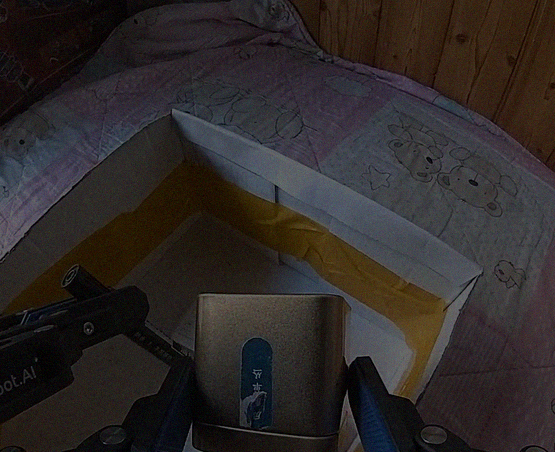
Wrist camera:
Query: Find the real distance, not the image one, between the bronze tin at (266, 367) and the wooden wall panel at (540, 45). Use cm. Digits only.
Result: 43.7
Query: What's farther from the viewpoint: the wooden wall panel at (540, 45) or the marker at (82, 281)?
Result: wooden wall panel
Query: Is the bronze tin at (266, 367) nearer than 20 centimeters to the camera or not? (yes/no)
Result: Yes
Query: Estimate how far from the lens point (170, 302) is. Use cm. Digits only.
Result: 28.7
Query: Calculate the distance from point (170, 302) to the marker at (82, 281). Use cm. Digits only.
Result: 14.3
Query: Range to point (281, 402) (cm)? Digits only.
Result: 9.4
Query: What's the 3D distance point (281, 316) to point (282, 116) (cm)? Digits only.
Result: 35.5
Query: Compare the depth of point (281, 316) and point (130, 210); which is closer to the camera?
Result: point (281, 316)
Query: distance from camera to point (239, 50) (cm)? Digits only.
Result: 49.1
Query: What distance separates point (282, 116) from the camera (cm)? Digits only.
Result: 42.0
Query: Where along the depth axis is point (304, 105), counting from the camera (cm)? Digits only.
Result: 43.2
